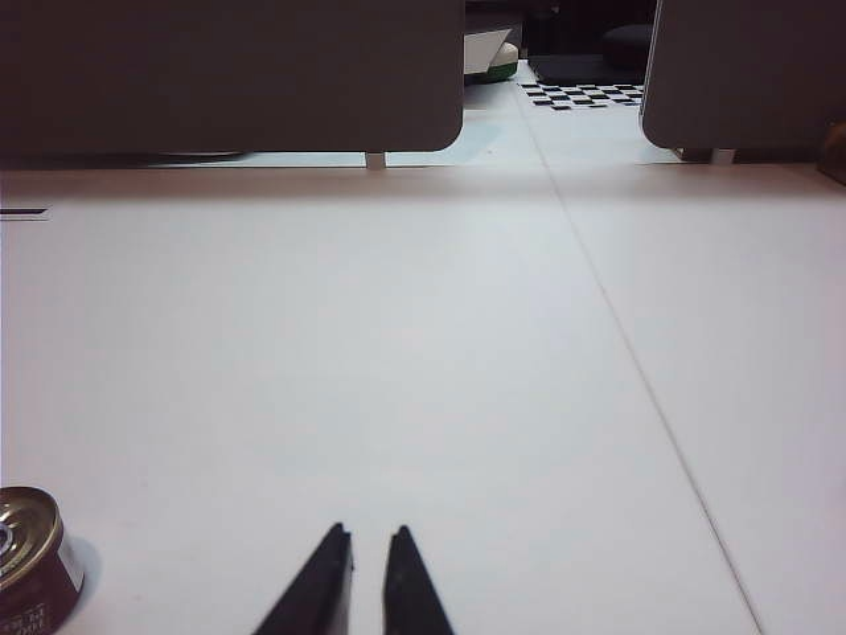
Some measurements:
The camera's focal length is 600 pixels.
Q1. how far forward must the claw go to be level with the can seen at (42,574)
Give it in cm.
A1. about 7.5 centimetres

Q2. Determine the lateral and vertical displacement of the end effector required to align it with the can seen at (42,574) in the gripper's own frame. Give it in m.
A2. left by 0.137 metres and down by 0.117 metres

